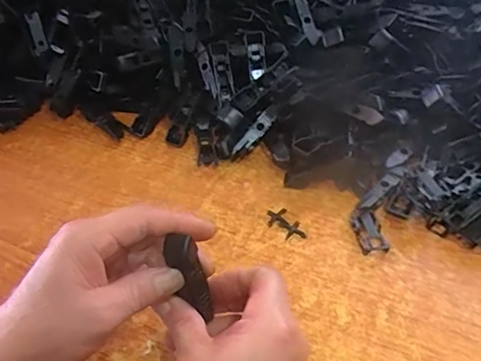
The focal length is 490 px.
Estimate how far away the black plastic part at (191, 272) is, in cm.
31.2
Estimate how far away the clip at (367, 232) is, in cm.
38.8
